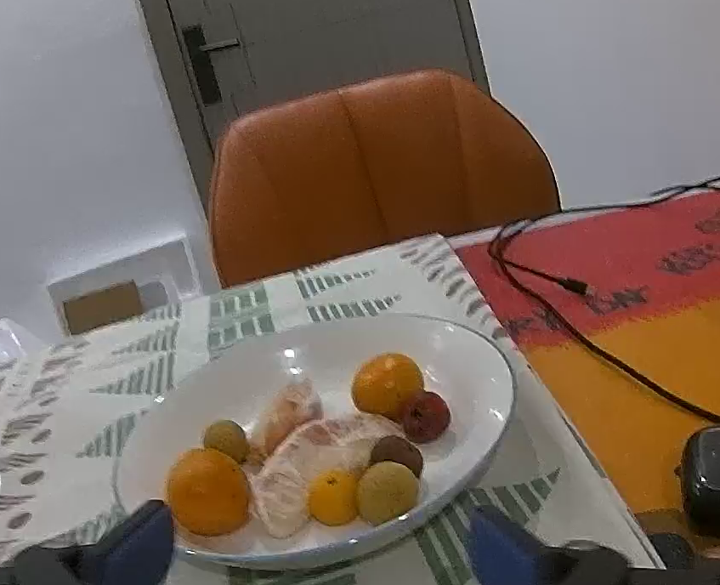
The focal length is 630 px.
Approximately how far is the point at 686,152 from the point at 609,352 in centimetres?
75.7

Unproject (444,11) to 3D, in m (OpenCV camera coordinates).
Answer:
(0.251, -0.820, 1.710)

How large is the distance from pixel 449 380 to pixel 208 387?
0.15 meters

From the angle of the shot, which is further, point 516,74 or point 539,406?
point 516,74

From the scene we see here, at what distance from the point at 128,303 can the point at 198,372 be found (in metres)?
1.52

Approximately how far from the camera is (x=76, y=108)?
1640 millimetres

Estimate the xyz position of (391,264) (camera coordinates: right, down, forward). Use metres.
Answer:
(0.029, -0.027, 0.591)

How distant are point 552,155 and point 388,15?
2.018 ft

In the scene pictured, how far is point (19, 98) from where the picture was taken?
1596 millimetres

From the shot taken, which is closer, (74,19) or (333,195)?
(333,195)

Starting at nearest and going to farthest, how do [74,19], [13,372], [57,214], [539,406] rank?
[539,406], [13,372], [74,19], [57,214]

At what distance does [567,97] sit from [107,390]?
1216mm

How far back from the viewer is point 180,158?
173.8cm

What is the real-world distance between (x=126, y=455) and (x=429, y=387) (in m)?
0.17

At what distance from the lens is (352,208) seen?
882 millimetres

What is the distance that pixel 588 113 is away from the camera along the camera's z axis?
1.27 m

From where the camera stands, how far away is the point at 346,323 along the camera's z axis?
15.84 inches

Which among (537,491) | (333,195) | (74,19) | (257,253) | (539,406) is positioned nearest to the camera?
(537,491)

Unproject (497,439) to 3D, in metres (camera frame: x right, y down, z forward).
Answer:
(0.058, 0.060, 0.256)

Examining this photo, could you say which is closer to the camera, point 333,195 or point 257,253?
point 257,253

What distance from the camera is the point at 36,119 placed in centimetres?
162.7

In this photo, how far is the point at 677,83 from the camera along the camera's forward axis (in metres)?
0.92

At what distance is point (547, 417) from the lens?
0.985 ft
